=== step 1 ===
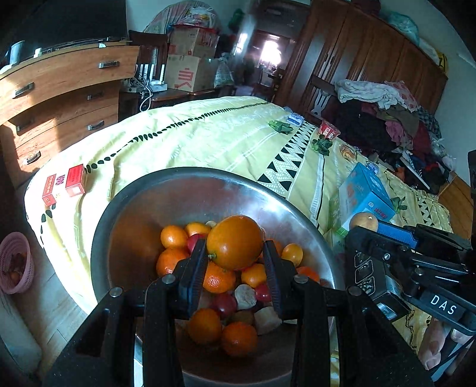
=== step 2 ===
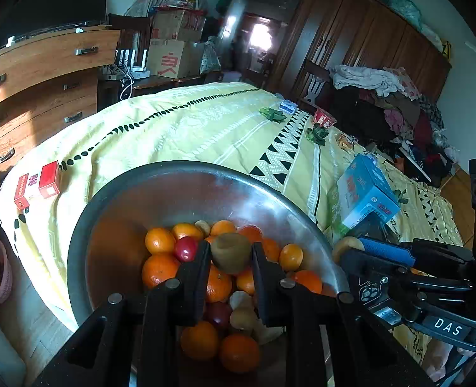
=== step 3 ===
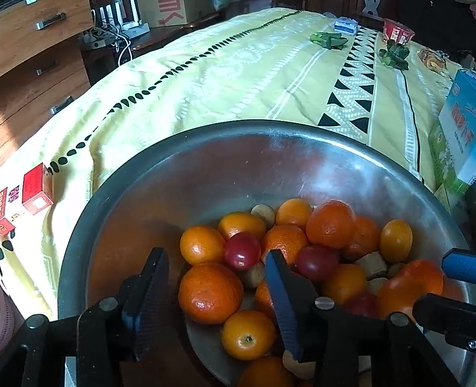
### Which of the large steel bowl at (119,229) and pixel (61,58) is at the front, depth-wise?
large steel bowl at (119,229)

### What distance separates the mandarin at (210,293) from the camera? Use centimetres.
15.5

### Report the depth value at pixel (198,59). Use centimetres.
51.7

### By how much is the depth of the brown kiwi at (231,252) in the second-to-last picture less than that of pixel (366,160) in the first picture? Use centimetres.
96.1

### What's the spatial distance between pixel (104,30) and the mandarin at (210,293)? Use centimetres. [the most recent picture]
128.5

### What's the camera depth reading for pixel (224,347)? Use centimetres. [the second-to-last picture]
12.8

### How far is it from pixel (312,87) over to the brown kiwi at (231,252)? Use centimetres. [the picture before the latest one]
210.9

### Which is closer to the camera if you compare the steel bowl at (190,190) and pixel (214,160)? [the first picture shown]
steel bowl at (190,190)

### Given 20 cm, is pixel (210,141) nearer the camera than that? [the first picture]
No

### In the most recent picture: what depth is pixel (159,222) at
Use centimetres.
18.5

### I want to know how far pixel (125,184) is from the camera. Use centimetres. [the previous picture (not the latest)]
17.2

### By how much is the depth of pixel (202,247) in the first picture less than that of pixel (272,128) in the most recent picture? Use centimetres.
12.9

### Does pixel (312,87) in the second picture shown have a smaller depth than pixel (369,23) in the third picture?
No

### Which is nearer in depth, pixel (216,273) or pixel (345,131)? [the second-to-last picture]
pixel (216,273)

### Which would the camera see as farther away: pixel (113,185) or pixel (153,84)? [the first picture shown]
pixel (153,84)

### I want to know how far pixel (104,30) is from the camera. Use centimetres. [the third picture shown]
92.6

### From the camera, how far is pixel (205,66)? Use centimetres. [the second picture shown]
159.7

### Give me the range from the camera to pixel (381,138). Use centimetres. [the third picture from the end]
117.3

